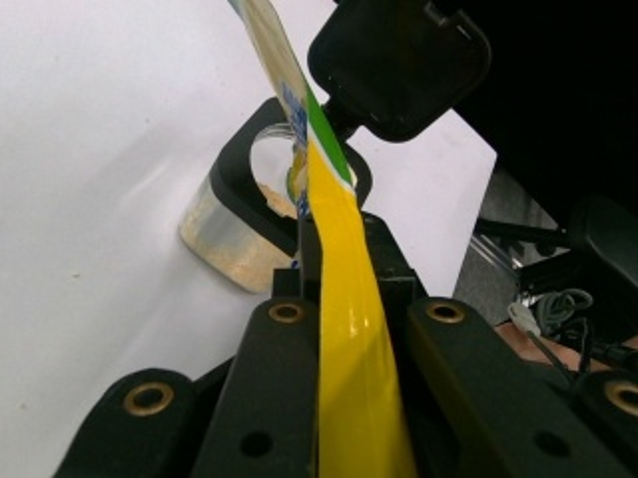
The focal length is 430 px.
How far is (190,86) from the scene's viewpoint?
0.30m

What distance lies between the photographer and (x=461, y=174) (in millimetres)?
421

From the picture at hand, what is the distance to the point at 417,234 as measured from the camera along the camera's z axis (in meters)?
0.36

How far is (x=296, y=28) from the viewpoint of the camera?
14.93 inches

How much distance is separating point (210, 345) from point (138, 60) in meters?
0.20

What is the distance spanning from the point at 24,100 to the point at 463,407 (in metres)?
0.28

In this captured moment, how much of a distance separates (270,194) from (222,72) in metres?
0.16

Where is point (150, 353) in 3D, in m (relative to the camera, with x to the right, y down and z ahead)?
(-0.090, 0.061, 0.227)

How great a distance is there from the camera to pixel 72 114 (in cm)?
25.0

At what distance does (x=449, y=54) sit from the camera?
0.20 m

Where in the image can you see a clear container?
[236,234]

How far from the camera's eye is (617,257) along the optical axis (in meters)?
0.36

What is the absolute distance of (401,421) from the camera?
2.69 inches

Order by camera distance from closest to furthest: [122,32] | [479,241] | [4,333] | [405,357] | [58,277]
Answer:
[405,357] → [4,333] → [58,277] → [122,32] → [479,241]

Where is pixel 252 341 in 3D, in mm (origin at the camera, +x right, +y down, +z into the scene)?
(-11, 16, 69)

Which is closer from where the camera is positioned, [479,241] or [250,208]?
[250,208]

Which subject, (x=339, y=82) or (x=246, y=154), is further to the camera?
(x=339, y=82)
